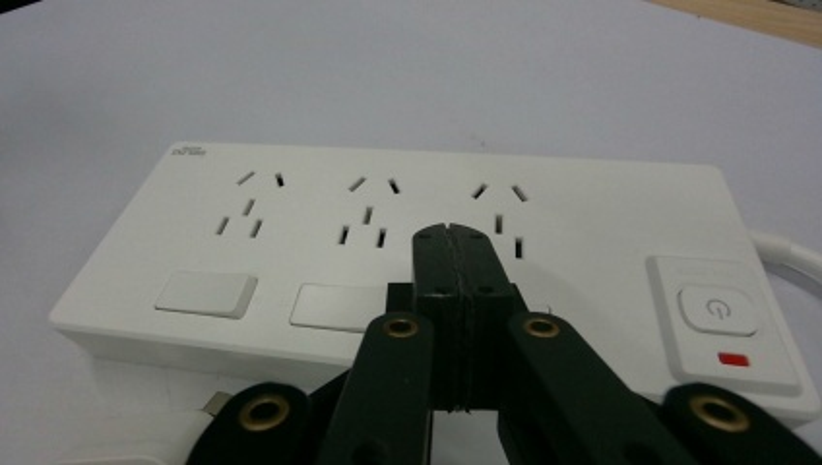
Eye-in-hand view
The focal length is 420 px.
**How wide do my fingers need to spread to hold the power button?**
Just about 0.7 inches.

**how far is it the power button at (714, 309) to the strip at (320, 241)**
Just about 4.5 inches.

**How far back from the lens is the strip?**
5.4 inches from the camera.

